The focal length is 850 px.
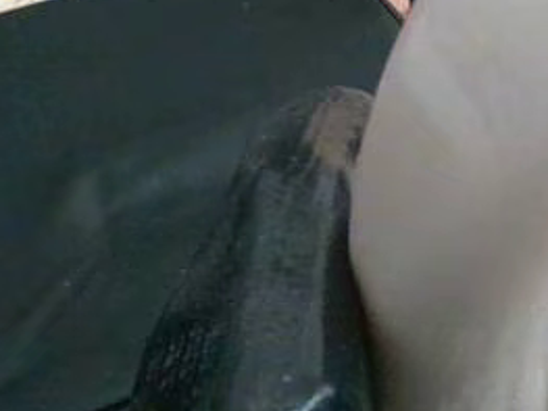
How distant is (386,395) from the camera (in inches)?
2.70

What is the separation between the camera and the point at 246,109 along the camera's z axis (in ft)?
1.718

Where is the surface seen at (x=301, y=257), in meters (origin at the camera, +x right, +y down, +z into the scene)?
(0.002, 0.004, 0.062)

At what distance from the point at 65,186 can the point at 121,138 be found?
45mm

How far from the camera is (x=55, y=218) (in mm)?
477

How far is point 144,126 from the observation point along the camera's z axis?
51.6 centimetres

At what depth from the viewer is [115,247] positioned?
18.22 inches

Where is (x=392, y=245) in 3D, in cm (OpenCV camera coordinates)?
(0.9, 0.3, 6.1)

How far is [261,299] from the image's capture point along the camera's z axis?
0.060 metres

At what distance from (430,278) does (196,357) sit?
1.7 centimetres

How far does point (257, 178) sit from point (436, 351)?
2.1 cm

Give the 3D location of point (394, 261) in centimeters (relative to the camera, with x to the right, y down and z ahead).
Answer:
(0.9, 0.4, 6.1)

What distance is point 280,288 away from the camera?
0.197ft

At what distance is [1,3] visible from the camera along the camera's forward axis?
90.9cm

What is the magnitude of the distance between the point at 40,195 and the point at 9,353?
9.7 centimetres

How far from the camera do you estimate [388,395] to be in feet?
0.225
